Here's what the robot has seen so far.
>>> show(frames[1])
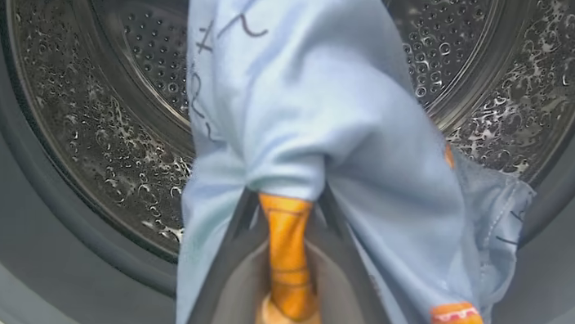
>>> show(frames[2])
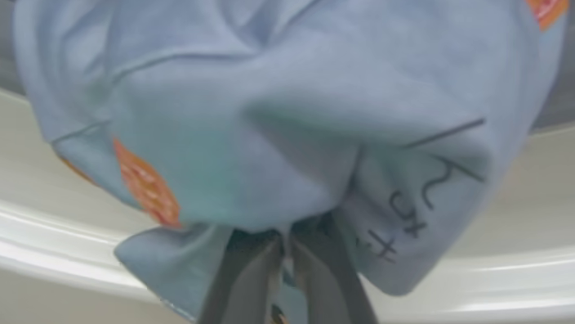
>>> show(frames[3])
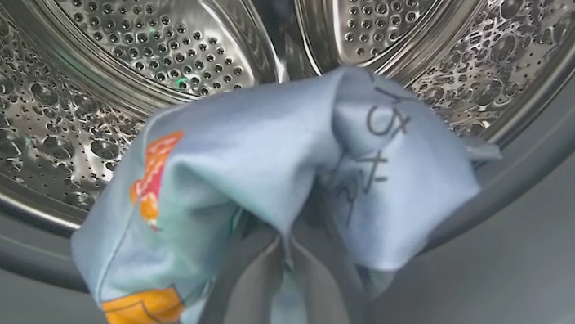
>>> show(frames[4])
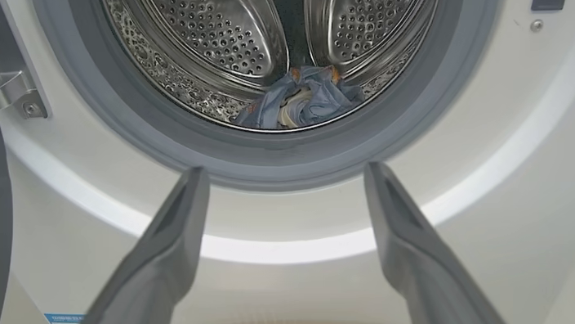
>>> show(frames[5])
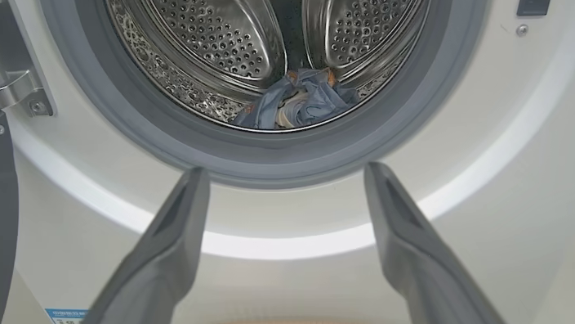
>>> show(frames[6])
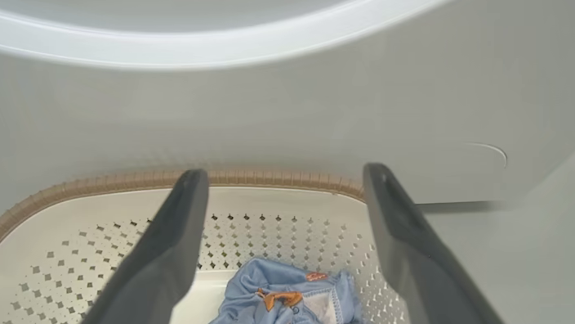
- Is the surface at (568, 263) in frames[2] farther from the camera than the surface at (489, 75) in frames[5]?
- no
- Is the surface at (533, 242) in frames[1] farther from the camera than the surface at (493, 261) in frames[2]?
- yes
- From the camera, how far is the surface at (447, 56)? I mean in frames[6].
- 0.229 meters
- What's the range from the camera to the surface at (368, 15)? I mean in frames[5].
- 0.639 meters
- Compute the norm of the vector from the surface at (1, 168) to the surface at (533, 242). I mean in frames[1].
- 0.278 meters
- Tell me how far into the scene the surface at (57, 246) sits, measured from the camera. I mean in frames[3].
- 0.193 meters
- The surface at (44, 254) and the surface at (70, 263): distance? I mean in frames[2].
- 0.011 meters
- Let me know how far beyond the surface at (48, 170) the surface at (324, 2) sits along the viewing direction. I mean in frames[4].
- 0.243 meters
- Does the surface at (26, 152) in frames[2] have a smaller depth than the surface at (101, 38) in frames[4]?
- yes
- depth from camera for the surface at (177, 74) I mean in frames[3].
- 0.440 meters
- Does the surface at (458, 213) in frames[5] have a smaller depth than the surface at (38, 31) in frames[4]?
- no
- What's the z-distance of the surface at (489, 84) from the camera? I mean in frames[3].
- 0.316 meters
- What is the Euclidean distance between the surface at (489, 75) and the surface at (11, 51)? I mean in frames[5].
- 0.391 meters
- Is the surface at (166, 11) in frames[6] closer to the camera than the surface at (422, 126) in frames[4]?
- yes
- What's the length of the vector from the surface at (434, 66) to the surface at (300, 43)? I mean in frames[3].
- 0.133 meters
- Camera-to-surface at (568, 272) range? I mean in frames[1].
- 0.205 meters
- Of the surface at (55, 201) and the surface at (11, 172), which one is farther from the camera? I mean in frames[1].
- the surface at (55, 201)
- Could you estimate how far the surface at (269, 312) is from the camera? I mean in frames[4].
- 0.465 meters
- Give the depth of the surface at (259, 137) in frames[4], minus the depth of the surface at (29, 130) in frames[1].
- 0.205 meters
